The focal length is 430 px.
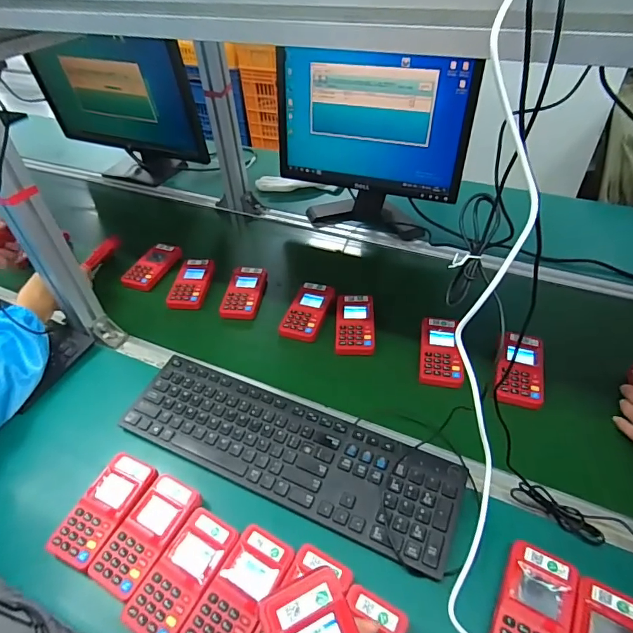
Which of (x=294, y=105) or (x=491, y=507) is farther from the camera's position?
(x=294, y=105)

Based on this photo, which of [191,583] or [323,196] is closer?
[191,583]

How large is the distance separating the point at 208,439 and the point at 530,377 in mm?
443

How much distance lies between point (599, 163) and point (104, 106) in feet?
4.92

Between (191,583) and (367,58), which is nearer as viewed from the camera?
(191,583)

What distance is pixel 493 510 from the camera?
1.600 ft

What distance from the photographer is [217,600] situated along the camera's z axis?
16.62 inches

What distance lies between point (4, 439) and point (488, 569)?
62.2 centimetres

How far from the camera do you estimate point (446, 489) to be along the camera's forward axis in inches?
19.14

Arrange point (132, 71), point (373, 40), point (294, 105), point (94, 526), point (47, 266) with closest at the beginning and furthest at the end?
point (94, 526), point (47, 266), point (373, 40), point (294, 105), point (132, 71)

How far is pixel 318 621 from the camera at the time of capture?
0.31m

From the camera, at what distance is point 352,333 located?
2.236 ft

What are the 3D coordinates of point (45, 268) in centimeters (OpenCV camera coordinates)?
(-38.9, -6.9, 62.0)

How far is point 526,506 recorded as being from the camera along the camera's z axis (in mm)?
479

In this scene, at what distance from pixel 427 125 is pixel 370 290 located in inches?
17.48

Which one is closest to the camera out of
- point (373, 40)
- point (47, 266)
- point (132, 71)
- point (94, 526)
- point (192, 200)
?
point (94, 526)

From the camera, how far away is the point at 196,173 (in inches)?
46.21

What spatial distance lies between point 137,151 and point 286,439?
37.07 inches

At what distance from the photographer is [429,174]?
800 mm

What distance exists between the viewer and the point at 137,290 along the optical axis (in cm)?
79.4

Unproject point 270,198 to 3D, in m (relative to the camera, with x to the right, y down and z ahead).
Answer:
(-0.110, -0.282, 1.030)

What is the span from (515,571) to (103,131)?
4.114ft

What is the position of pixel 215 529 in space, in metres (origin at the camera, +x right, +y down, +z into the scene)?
(-0.109, 0.230, 0.466)
